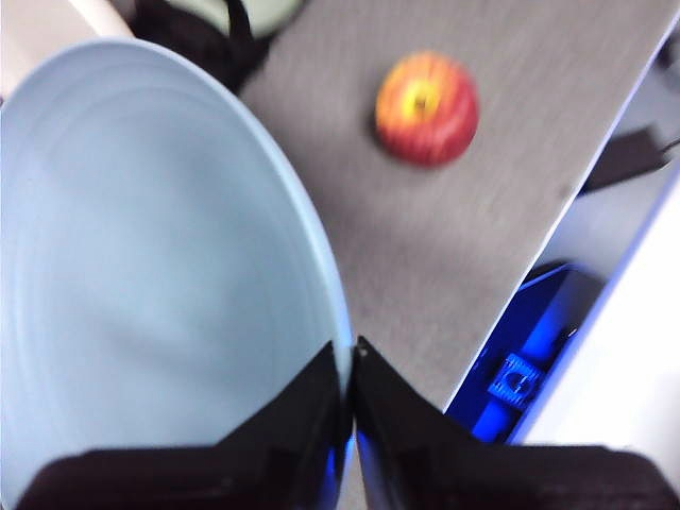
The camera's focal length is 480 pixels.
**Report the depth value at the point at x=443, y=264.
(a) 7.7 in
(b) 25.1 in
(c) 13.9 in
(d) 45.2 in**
(c)

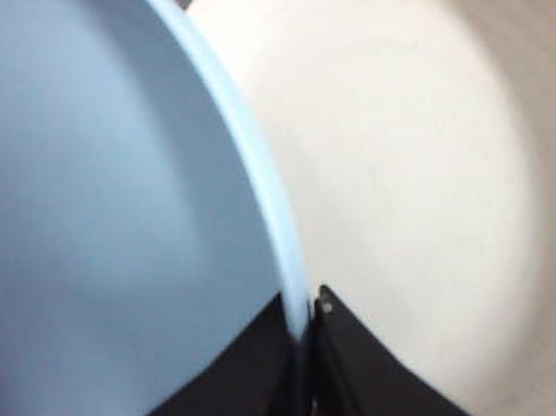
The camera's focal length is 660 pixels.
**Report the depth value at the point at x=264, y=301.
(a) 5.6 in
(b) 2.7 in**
(a)

